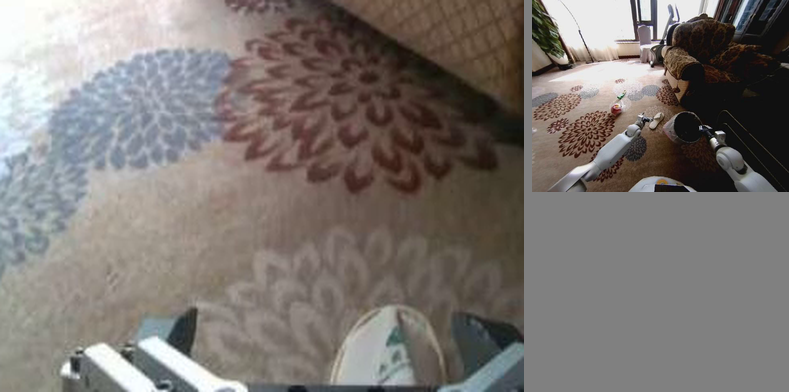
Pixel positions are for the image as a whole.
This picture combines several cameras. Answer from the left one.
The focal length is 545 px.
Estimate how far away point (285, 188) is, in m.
0.756
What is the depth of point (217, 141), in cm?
85.9
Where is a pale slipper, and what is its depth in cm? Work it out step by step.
Location: (393, 349)
Opposite edges: (341, 345), (440, 345)
Span in pixels = 440 - 341 = 99 px
Real span ≈ 9.3 cm
Distance from the camera = focal length × real span / span in pixels = 545 × 9.3 / 99 = 51.2 cm
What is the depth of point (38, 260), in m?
0.694
